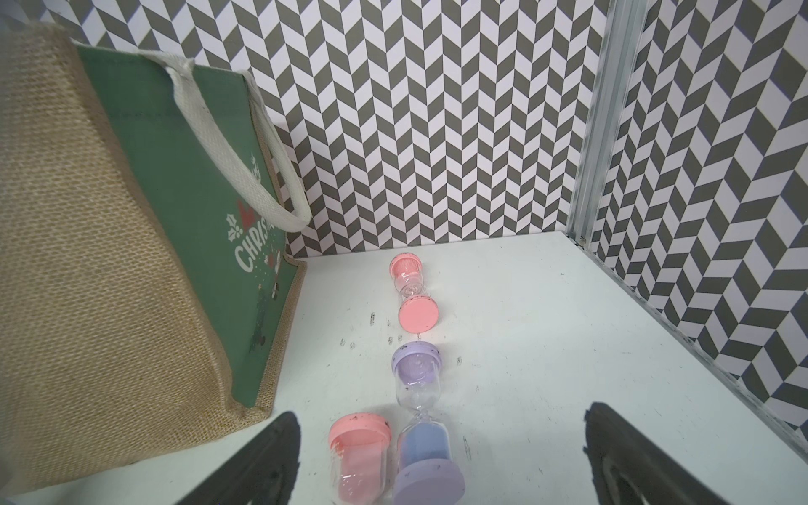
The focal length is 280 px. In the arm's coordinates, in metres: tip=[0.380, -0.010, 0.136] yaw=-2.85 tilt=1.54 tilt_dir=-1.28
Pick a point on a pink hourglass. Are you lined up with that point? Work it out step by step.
Pink hourglass: at (358, 459)
Spot straight below the gripper: below the picture
Offset right in the picture ≈ -0.045 m
Offset up in the picture ≈ 0.047 m
Picture right, in the arm's axes = (cos(yaw), sin(yaw)) = (cos(-2.85), sin(-2.85)) = (-0.958, -0.287)
Picture up, in the arm's axes = (-sin(yaw), cos(yaw)) = (0.287, -0.958)
Move = offset right × picture right + offset up × picture up = -0.045 × (-0.958, -0.287) + 0.047 × (0.287, -0.958) = (0.057, -0.032) m
New position = tip + move = (0.380, -0.010) + (0.057, -0.032) = (0.437, -0.042) m
Length of the move = √(0.057² + (-0.032)²) = 0.065 m
Lined up (within 0.02 m)? 0.065 ≥ 0.02, so no
